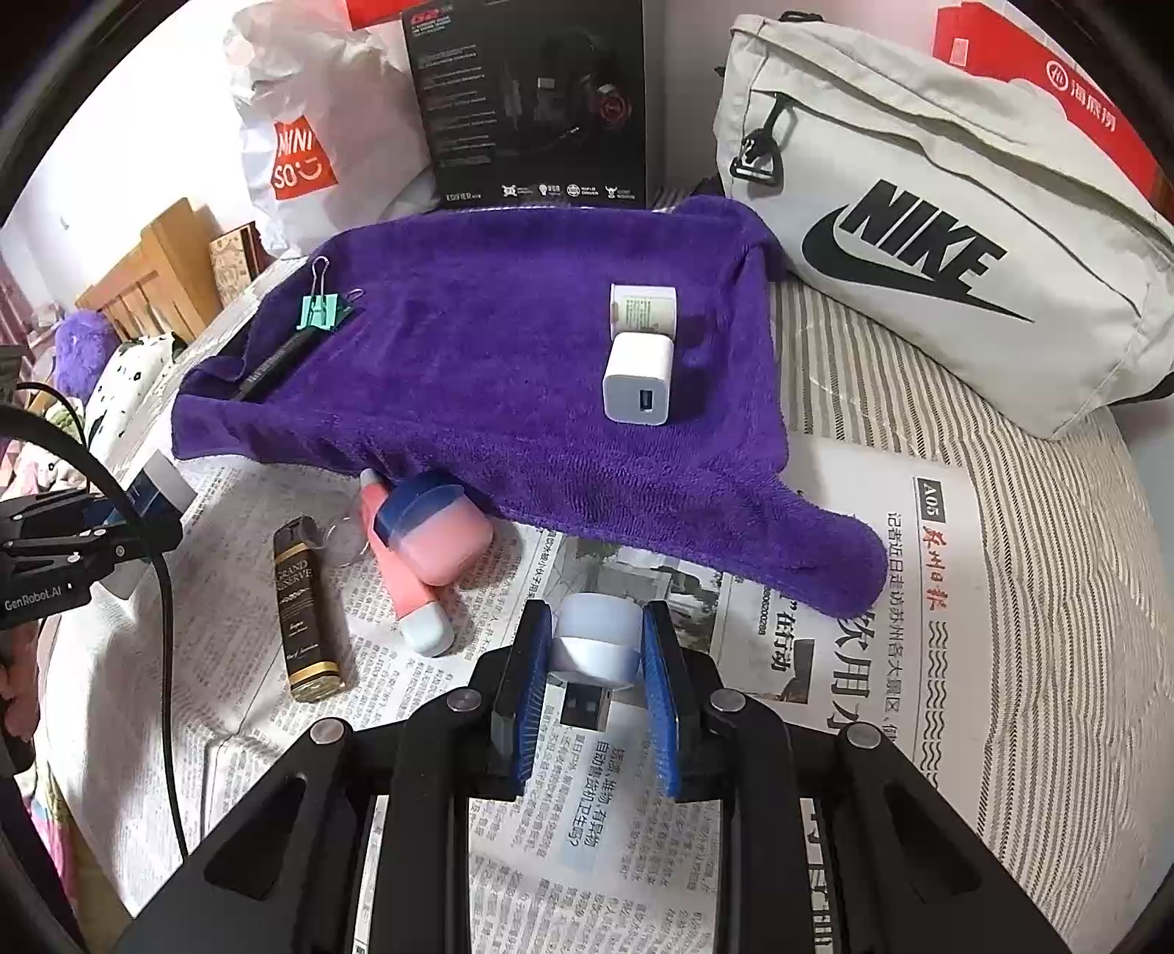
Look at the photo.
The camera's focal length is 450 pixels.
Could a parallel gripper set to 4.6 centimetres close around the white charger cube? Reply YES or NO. YES
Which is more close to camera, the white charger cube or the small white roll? white charger cube
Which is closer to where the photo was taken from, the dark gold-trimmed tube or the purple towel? dark gold-trimmed tube
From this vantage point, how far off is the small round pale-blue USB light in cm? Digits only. 10.3
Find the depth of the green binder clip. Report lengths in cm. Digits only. 25.1
